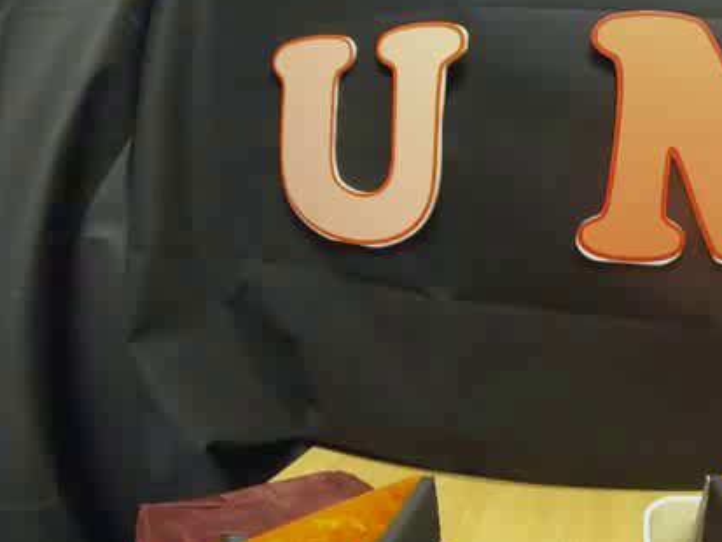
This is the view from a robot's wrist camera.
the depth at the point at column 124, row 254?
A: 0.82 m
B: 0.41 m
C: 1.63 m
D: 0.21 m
A
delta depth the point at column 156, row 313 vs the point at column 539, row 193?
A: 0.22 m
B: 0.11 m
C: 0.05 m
A
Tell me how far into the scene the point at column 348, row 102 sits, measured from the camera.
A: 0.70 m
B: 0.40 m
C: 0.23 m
A
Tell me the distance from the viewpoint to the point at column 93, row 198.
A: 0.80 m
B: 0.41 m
A
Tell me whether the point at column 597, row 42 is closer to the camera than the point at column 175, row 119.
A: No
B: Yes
B
